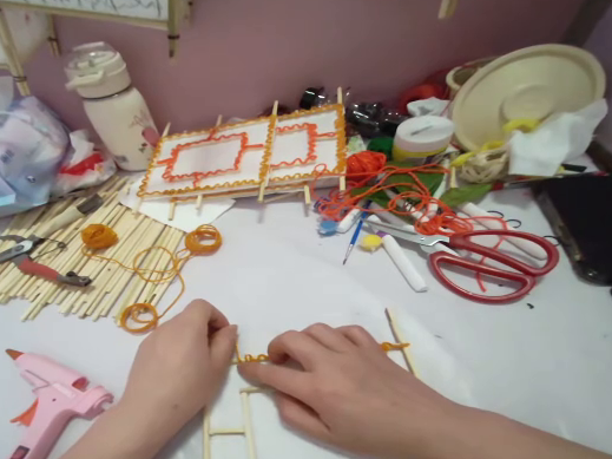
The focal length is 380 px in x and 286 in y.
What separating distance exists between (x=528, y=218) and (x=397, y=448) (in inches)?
13.16

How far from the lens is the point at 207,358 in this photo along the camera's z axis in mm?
248

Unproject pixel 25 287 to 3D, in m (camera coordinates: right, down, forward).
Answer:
(-0.316, 0.081, 0.366)

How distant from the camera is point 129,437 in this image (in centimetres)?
19.1

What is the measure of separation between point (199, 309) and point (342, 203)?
0.239 metres

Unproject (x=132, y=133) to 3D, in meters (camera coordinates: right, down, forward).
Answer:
(-0.233, -0.168, 0.514)

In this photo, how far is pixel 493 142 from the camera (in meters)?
0.520

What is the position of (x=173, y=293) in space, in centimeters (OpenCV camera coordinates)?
(-13.2, 8.4, 35.6)

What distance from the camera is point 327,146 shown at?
1.601 feet

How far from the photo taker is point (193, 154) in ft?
1.705

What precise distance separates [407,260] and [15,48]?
1.521 feet

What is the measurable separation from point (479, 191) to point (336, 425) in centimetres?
35.7

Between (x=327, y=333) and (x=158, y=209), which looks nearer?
(x=327, y=333)

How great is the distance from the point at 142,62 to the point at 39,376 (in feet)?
1.896

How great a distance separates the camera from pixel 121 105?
1.619 ft

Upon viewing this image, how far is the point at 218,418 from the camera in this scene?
25.1cm

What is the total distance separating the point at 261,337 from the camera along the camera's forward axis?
313mm

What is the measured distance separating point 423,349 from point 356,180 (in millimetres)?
260

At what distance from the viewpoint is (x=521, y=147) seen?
0.454 m
